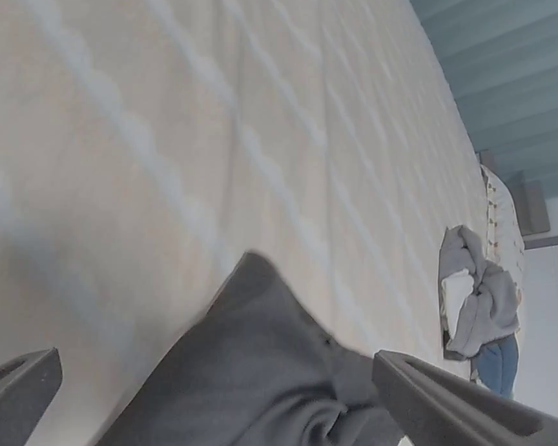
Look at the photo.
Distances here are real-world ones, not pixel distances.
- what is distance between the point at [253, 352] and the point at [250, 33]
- 24.1 cm
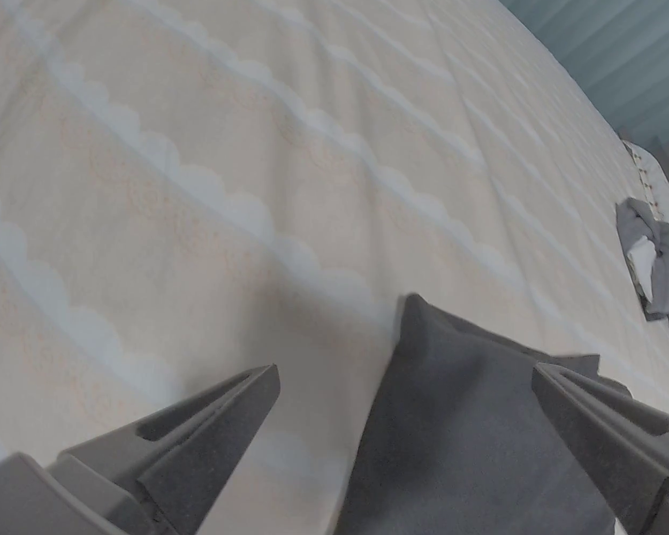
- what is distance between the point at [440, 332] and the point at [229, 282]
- 9.8 cm
